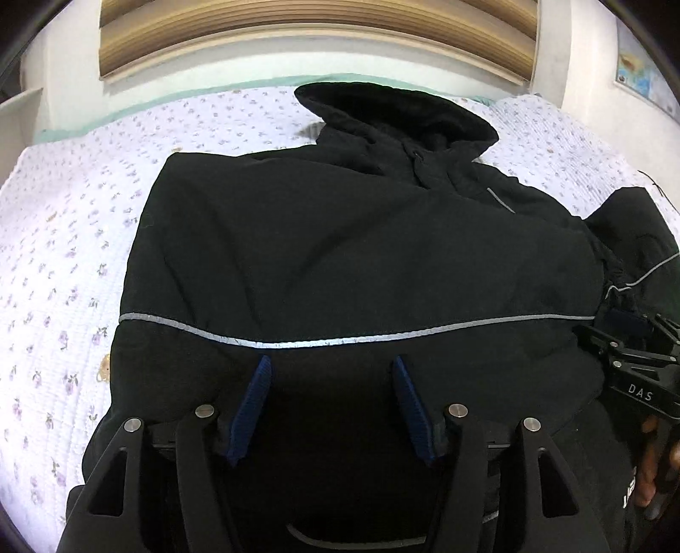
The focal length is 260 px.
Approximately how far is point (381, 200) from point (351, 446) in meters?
0.143

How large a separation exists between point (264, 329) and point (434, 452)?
98 millimetres

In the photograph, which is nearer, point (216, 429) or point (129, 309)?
point (216, 429)

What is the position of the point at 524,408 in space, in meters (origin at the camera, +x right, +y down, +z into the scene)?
(0.108, 0.070, 0.111)

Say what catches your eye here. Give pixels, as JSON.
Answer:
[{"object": "poster", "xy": [637, 72]}, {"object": "wooden slatted blind", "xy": [314, 12]}, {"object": "large black hooded jacket", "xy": [348, 255]}]

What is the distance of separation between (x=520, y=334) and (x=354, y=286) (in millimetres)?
115

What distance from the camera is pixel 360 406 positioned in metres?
0.110

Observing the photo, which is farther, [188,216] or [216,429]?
[188,216]

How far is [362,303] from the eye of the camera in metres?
0.140

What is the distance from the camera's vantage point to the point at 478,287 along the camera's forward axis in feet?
0.493

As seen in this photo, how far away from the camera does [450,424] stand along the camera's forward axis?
67 mm

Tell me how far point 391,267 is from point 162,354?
5.27 inches

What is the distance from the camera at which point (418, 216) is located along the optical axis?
16.4cm

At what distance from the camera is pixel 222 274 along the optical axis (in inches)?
5.41

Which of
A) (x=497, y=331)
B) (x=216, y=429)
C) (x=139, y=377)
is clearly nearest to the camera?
(x=216, y=429)

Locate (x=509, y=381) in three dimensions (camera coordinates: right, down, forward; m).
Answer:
(0.100, 0.055, 0.122)

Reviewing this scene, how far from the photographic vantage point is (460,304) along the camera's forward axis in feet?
0.477

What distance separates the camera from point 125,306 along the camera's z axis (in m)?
0.112
